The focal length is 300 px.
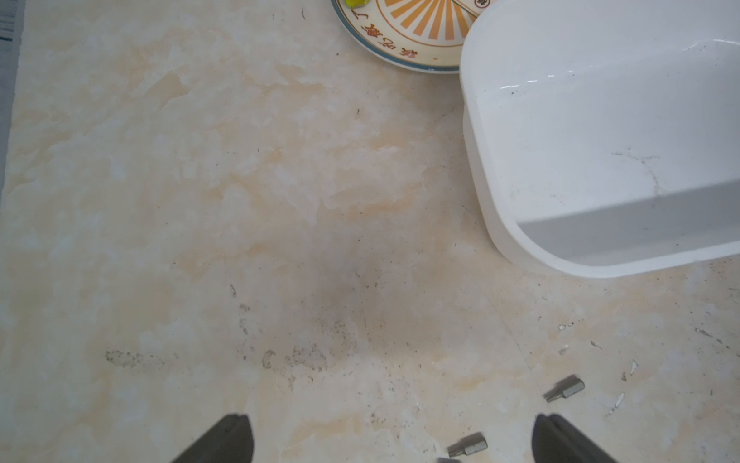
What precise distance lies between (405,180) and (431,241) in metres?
0.048

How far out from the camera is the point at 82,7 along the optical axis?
30.9 centimetres

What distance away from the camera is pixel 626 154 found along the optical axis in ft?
0.692

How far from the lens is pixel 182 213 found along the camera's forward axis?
0.810 ft

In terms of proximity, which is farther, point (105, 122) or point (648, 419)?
point (105, 122)

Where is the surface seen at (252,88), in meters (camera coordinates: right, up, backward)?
(-0.099, 0.112, -0.266)

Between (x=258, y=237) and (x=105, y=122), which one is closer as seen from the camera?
(x=258, y=237)

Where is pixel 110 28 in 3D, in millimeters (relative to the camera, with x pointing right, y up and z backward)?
(-241, 176, -300)

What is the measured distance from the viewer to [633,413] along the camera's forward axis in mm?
177

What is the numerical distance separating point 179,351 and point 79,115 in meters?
0.221

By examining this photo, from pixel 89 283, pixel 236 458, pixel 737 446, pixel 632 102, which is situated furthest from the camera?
pixel 89 283

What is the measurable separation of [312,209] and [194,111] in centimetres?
13.7

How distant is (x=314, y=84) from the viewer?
26.0cm

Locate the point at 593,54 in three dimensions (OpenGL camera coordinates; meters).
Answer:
(0.164, 0.121, -0.223)

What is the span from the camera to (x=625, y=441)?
174mm

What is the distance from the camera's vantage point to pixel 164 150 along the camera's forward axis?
262 mm

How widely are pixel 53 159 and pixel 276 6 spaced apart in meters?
0.230

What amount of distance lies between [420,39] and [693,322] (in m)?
0.265

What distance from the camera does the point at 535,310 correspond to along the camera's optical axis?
0.197m

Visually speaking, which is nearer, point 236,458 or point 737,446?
point 236,458

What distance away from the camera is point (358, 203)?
23.1cm

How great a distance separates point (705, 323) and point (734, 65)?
176 millimetres

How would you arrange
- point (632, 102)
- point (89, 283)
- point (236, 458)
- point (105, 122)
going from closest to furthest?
point (236, 458)
point (632, 102)
point (89, 283)
point (105, 122)
